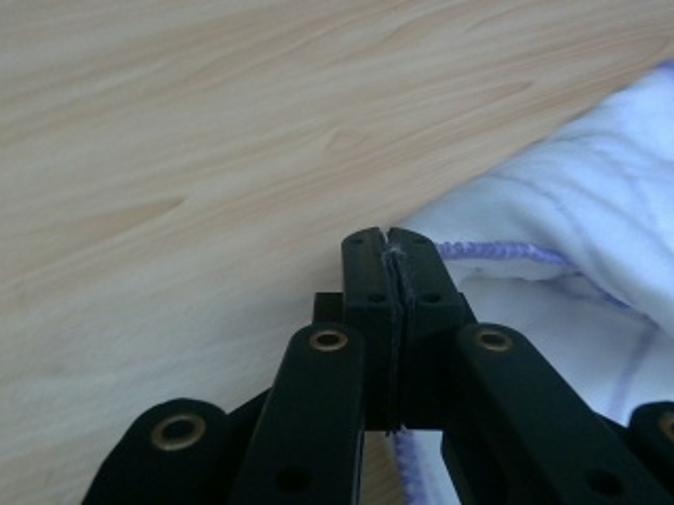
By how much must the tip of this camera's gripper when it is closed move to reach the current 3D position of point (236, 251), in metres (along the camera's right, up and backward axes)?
(-0.048, 0.008, -0.059)

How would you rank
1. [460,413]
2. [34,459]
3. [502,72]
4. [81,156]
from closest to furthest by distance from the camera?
[460,413] → [34,459] → [81,156] → [502,72]

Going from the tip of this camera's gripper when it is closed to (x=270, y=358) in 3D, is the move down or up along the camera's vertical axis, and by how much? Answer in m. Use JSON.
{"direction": "down", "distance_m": 0.028}

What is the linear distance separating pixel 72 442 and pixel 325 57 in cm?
19.5

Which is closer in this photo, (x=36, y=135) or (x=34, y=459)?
(x=34, y=459)

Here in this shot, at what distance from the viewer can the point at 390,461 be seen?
0.416 ft

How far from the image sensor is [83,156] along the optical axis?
19.2 cm

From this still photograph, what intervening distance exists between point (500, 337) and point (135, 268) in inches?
5.41

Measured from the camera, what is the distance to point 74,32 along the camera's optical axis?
231 millimetres

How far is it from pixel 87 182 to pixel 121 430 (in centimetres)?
10.1

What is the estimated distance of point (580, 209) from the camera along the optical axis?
0.518 feet

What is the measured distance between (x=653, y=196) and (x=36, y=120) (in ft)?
0.840

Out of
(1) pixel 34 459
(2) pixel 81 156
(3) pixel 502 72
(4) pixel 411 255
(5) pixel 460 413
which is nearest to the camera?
(5) pixel 460 413

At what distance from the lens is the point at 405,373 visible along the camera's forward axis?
8.0 cm

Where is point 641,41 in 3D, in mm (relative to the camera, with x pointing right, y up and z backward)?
(167, 116, -247)

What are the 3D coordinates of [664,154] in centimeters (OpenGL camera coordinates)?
(14.0, 4.2, -19.3)

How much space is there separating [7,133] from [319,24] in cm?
15.6

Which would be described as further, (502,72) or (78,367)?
(502,72)

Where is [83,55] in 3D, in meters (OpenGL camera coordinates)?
(-0.124, 0.096, -0.223)

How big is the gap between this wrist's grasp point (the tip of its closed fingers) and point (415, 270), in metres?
0.024

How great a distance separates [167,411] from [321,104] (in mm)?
177

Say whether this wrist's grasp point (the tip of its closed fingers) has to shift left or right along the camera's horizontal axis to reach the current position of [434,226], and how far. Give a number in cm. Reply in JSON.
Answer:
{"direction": "right", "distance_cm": 2.6}

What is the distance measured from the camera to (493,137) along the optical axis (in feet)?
0.679

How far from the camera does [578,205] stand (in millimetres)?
160

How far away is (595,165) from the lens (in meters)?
0.177

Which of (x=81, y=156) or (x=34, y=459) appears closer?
(x=34, y=459)

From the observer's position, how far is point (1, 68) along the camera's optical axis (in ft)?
0.708
